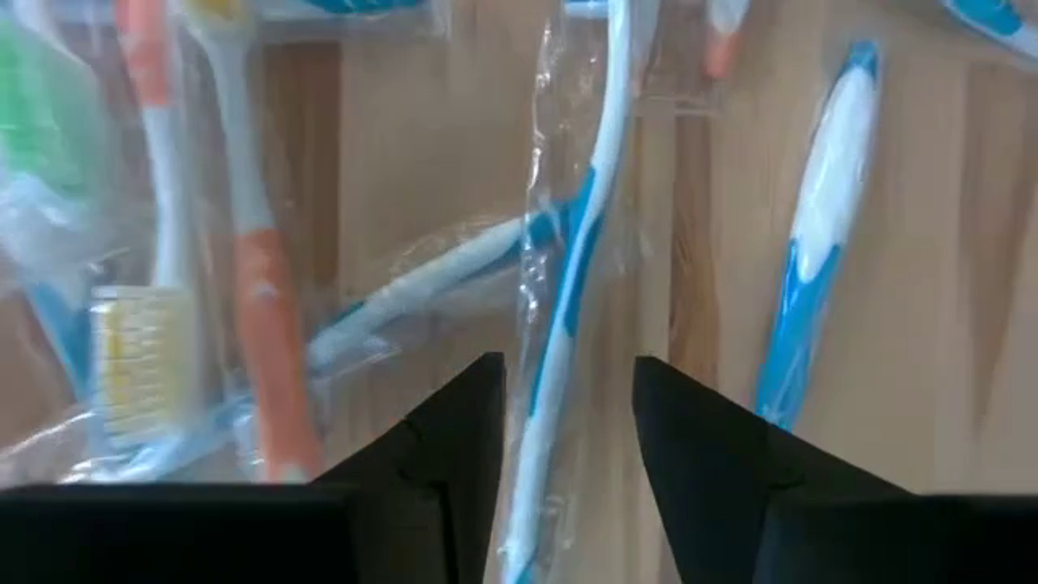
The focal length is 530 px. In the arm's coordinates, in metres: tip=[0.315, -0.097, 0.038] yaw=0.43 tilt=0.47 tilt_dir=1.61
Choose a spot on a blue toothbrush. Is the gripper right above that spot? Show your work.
Blue toothbrush: at (571, 278)
Where the gripper would land: (544, 379)
Gap right in the picture ≈ 0.006 m
Gap up in the picture ≈ 0.026 m
Picture right, in the arm's axes = (cos(yaw), sin(yaw)) = (cos(0.43), sin(0.43)) = (0.909, 0.417)
Picture up, in the arm's axes = (-sin(yaw), cos(yaw)) = (-0.417, 0.909)
Move = gap right × picture right + gap up × picture up = 0.006 × (0.909, 0.417) + 0.026 × (-0.417, 0.909) = (-0.005, 0.026) m
Goal = tip + move = (0.315, -0.097) + (-0.005, 0.026) = (0.310, -0.071) m
Length of the move = √((-0.005)² + 0.026²) = 0.026 m
Lined up (within 0.02 m)? 0.026 ≥ 0.02, so no
